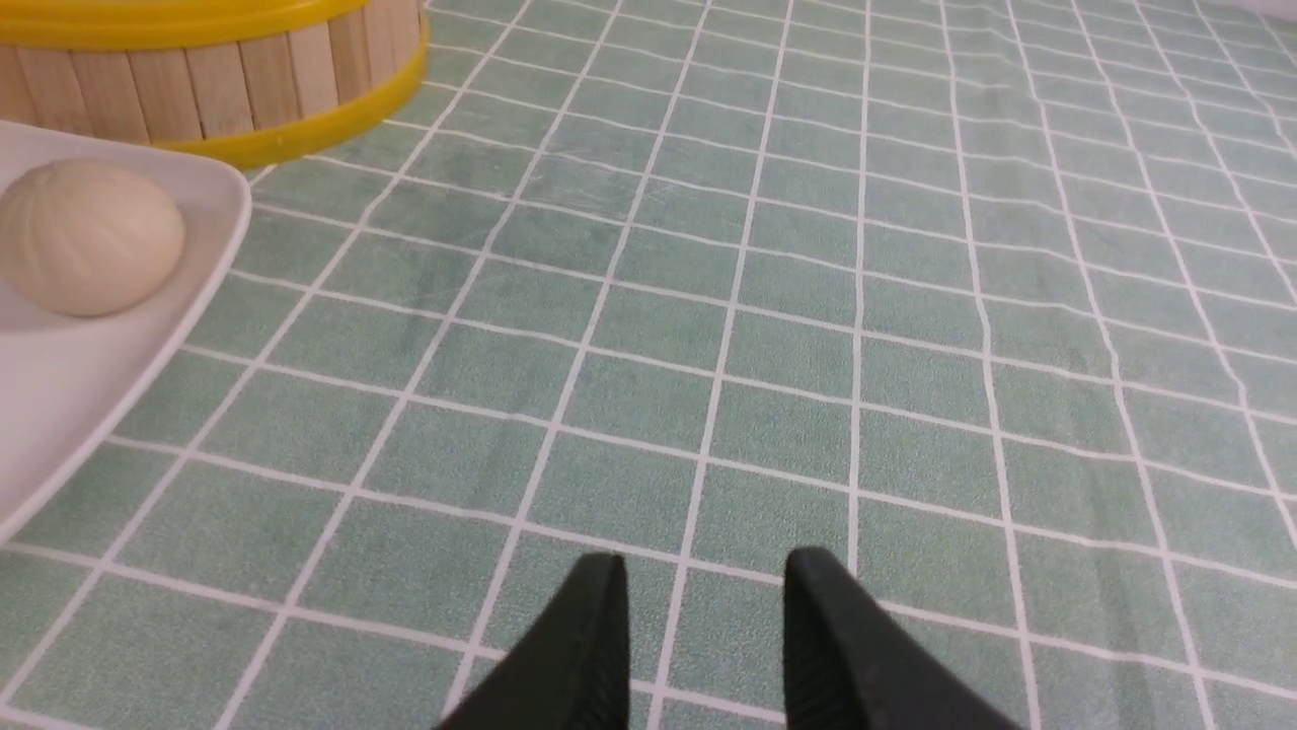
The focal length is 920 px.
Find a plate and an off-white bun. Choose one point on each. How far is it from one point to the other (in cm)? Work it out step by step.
Plate: pixel (83, 366), depth ≈ 27.7 cm
Off-white bun: pixel (92, 224), depth ≈ 27.3 cm
Gap in the image plane ≈ 4.2 cm
Depth gap = 27.7 - 27.3 = 0.4 cm
Total distance = sqrt(gap in the image plane^2 + depth gap^2) = sqrt(4.2^2 + 0.4^2) = 4.2 cm
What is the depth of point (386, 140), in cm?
40.2
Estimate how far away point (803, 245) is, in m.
0.385
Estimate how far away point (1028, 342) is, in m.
0.356
